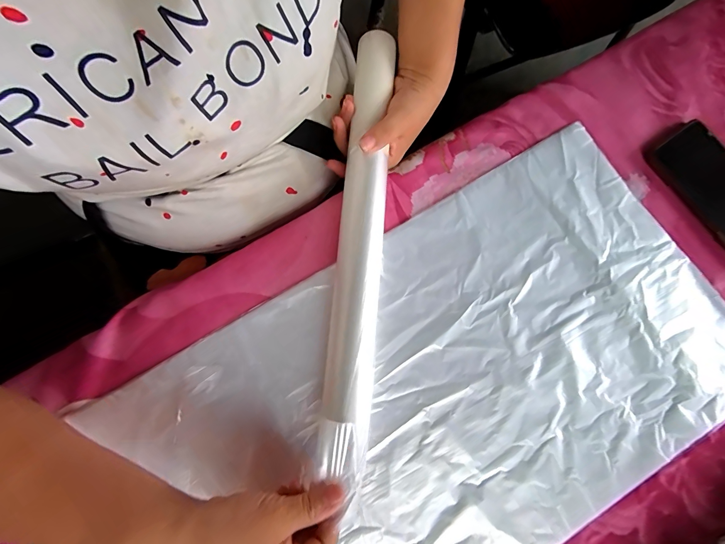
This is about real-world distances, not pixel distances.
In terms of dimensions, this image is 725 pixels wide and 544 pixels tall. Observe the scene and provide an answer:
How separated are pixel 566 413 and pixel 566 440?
0.022m

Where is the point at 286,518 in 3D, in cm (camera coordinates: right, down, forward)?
(-5.2, 16.8, 22.5)

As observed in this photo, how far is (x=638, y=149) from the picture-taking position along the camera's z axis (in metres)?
0.357

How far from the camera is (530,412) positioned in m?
0.296

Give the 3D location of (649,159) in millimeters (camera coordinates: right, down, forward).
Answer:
(310, -122, 356)

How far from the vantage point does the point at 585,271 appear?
32.8 cm

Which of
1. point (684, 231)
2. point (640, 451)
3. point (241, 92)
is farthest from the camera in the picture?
point (684, 231)

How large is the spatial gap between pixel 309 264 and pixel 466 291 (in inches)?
6.14

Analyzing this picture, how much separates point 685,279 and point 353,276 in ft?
1.079

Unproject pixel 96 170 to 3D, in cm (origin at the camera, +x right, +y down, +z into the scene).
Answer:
(-15.6, -5.9, 19.4)

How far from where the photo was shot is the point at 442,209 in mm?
334

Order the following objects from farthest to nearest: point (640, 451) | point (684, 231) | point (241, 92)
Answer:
point (684, 231) → point (640, 451) → point (241, 92)

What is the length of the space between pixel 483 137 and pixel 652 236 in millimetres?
196

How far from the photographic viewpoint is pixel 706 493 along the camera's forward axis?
0.952 feet

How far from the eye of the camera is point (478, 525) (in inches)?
10.98

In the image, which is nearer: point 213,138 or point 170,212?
point 213,138

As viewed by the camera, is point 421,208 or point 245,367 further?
point 421,208

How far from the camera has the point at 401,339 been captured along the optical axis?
1.018ft

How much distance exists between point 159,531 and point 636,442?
0.377 metres

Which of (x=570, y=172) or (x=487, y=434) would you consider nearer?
(x=487, y=434)

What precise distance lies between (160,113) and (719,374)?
49.3 cm

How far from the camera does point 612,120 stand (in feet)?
1.195

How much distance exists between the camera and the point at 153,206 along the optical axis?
1.003 ft
